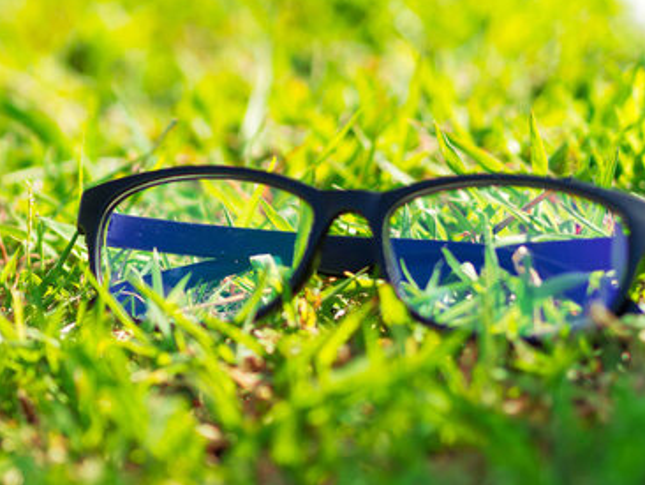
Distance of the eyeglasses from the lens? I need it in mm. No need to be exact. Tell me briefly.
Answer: The scene depth at the eyeglasses is 324 millimeters.
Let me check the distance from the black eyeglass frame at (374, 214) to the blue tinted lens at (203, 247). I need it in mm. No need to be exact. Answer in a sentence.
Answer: The black eyeglass frame at (374, 214) and the blue tinted lens at (203, 247) sit about 42 millimeters from each other.
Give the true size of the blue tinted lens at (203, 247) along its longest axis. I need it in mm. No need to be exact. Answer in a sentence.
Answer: The true length of the blue tinted lens at (203, 247), not its pixel size, is 50 millimeters.
